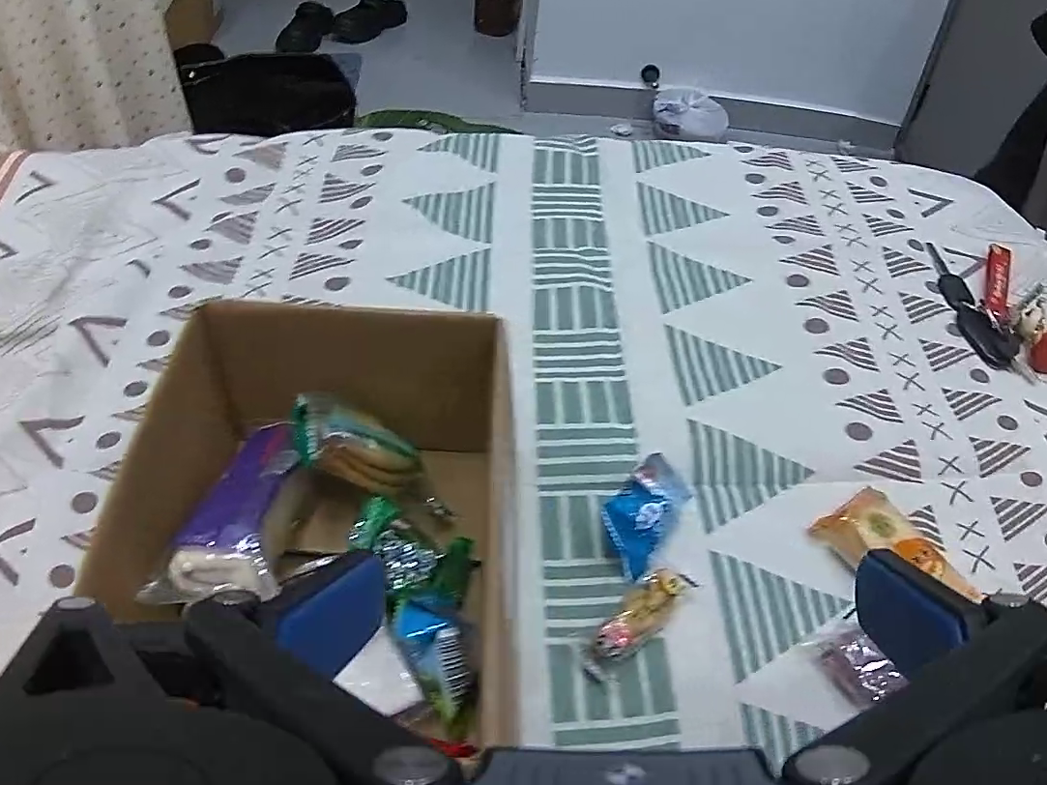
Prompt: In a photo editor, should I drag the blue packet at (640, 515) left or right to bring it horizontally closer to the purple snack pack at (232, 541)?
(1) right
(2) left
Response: 2

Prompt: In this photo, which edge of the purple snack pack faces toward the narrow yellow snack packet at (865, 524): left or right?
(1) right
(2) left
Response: 1

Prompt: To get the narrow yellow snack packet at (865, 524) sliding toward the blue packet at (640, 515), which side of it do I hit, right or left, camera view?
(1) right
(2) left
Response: 1

